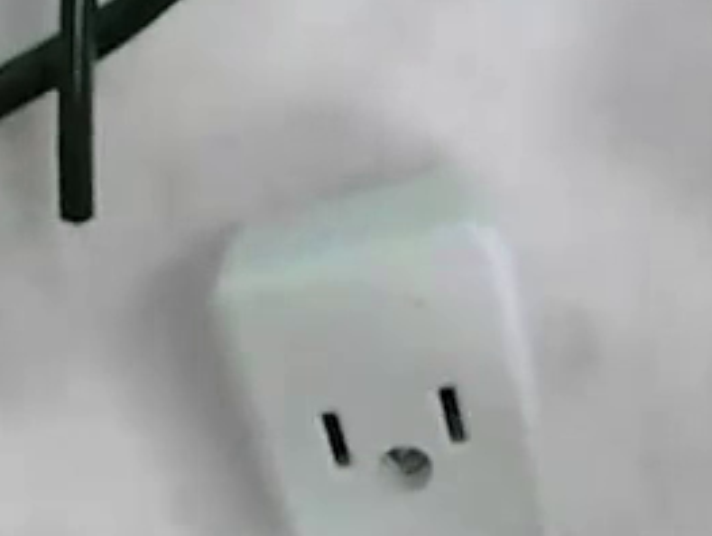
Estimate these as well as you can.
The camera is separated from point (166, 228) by 13.5 cm.
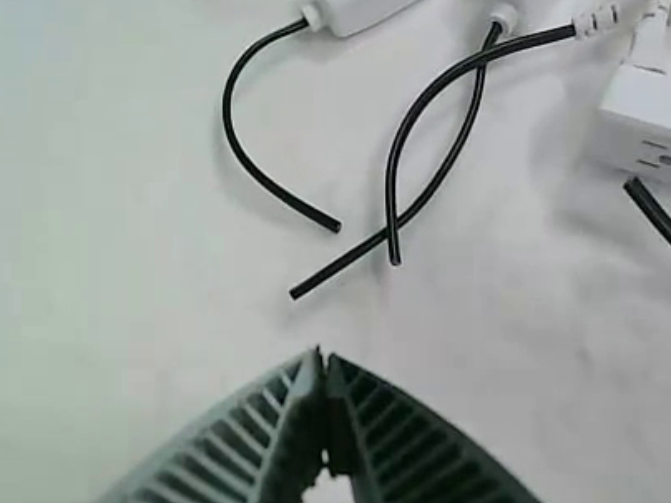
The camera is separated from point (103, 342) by 26.3 cm.
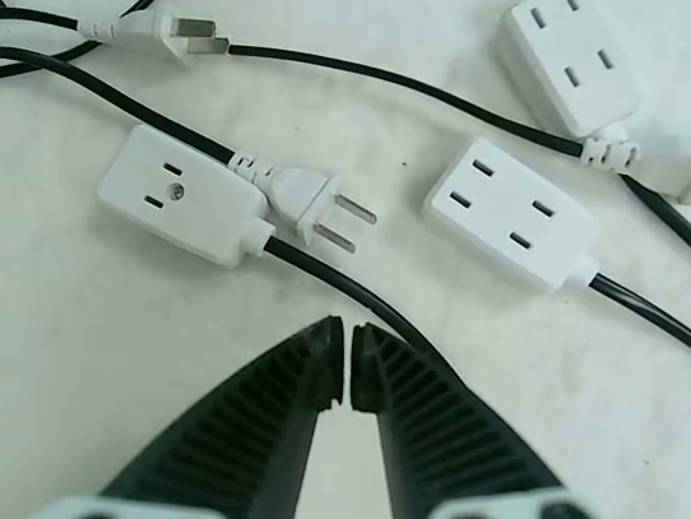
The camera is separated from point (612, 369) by 18.0 cm.
